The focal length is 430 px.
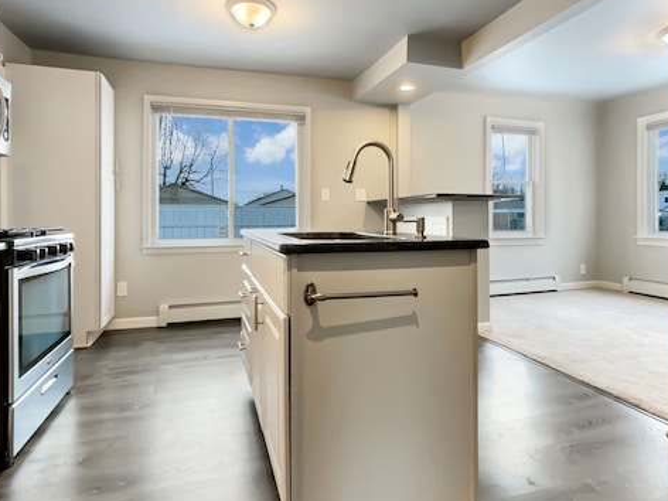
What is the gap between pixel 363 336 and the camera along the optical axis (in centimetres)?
130

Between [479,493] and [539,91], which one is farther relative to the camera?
[539,91]

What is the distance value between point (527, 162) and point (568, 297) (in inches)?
74.1

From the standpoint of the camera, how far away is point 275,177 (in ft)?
14.8

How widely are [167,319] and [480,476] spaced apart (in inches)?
127

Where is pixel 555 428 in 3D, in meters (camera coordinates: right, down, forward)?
(1.02, 0.82, 2.02)

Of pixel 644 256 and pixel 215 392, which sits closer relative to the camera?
pixel 215 392

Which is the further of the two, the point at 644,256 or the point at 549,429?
the point at 644,256

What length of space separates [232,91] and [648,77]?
4.60m

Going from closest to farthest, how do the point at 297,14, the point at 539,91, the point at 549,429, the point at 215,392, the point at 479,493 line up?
the point at 479,493
the point at 549,429
the point at 215,392
the point at 297,14
the point at 539,91

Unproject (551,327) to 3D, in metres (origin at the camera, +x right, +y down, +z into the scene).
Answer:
(1.93, 0.69, 3.91)

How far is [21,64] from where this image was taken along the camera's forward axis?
3379mm

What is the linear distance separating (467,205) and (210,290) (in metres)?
2.53

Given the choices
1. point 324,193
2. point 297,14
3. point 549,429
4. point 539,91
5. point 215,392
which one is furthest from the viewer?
point 539,91

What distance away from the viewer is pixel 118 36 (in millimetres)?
3449

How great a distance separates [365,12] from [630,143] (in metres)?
4.48

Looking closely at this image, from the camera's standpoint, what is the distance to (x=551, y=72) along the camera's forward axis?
4813 millimetres

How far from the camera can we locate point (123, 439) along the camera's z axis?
1.87 meters

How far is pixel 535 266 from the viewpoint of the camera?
19.5 ft

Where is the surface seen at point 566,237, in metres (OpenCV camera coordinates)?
(3.20, -0.18, 6.11)

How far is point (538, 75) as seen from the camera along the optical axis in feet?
16.1

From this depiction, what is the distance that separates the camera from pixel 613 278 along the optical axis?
609 cm

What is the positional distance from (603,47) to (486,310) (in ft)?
8.73
